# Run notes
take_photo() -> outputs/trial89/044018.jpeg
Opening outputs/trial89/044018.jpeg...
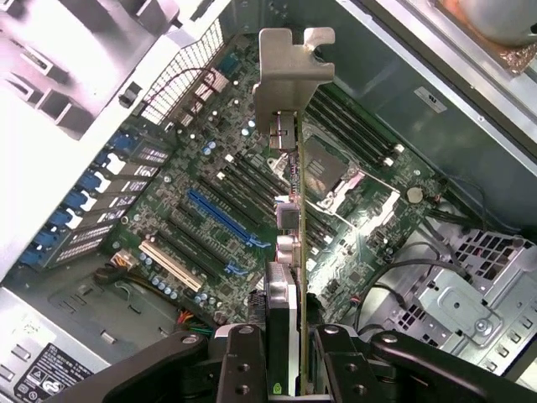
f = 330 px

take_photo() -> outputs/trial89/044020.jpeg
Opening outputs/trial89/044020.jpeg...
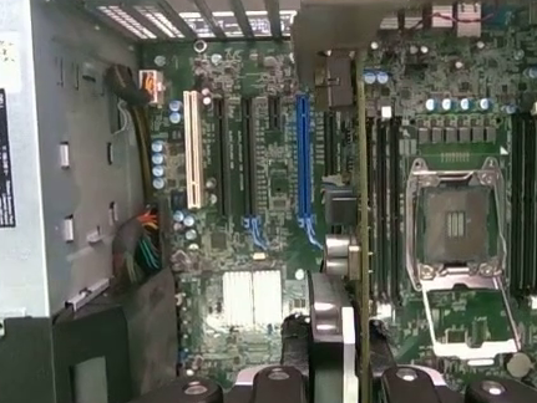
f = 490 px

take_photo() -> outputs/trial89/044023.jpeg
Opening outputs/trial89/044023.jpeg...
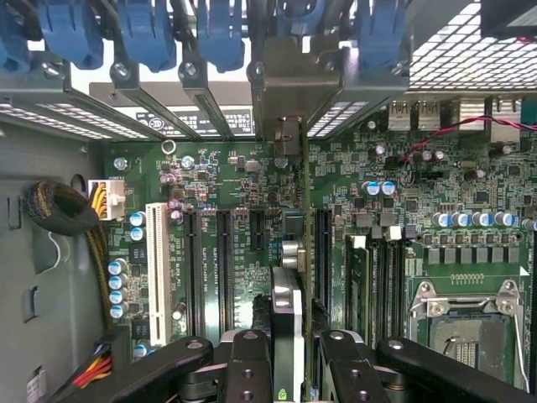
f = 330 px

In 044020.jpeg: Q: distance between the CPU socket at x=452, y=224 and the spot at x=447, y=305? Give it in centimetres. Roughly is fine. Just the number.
6
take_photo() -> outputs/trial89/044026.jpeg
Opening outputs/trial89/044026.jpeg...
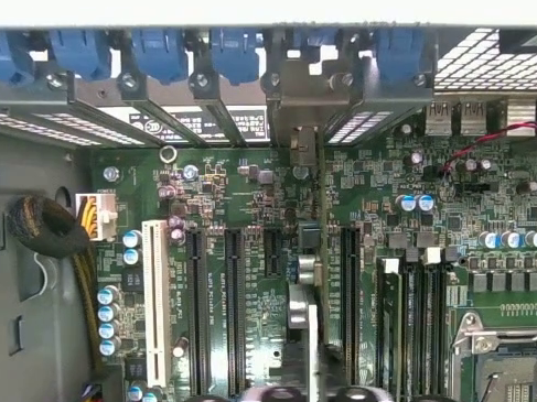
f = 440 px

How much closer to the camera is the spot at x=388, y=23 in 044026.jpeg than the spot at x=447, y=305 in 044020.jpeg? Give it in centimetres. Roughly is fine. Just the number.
29
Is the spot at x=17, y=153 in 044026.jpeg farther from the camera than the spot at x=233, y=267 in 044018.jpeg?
No
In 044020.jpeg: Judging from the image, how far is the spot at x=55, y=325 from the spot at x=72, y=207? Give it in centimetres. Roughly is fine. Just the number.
6
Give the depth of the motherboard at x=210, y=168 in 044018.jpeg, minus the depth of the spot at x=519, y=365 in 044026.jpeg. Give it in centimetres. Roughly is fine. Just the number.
16
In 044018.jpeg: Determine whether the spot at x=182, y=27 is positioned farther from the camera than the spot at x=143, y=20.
No
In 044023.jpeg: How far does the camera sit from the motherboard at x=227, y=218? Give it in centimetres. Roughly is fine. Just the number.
21
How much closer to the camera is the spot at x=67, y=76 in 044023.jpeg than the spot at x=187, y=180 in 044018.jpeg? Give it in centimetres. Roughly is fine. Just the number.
29
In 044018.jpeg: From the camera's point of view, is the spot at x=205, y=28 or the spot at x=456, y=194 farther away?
spot at x=456, y=194
